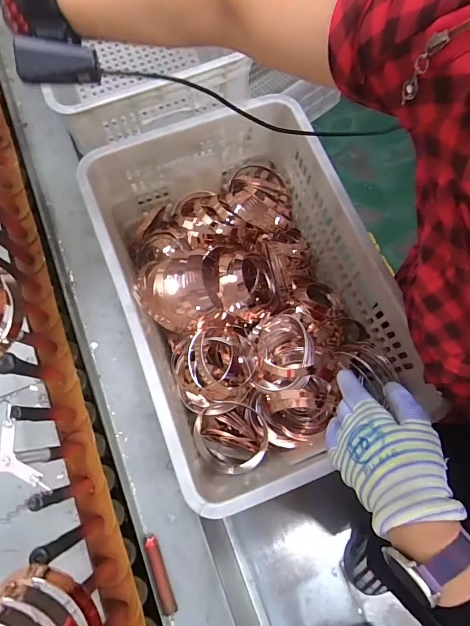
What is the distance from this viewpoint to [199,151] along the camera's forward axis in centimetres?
65.0

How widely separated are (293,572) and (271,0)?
31.36 inches

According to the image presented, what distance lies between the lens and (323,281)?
70.1 cm

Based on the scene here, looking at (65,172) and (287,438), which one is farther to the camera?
(65,172)

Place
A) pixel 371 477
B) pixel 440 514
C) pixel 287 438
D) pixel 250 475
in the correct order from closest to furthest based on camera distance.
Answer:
pixel 440 514 → pixel 371 477 → pixel 250 475 → pixel 287 438

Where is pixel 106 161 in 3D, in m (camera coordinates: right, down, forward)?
(-0.191, -0.225, 0.566)

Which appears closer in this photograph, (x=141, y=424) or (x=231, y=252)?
(x=141, y=424)

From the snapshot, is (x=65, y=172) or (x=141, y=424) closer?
(x=141, y=424)

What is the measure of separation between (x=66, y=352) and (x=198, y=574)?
14.41 inches

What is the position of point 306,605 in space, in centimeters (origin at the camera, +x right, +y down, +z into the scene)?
(12.2, 50.2, 65.0)

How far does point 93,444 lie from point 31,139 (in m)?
0.576

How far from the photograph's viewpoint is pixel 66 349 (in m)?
0.586

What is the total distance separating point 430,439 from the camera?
31.3 centimetres

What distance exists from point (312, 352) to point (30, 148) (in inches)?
24.85

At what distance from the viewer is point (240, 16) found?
0.986 ft

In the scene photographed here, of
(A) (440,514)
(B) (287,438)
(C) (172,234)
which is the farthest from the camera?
(C) (172,234)

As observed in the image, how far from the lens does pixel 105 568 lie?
49.4cm

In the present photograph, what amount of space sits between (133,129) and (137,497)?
0.618 meters

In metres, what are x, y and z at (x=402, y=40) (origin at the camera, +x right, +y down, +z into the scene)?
(0.096, -0.156, 0.217)

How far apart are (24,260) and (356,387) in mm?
532

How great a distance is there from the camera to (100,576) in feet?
1.600

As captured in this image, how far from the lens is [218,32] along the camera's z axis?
1.050 feet

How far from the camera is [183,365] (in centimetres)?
59.6
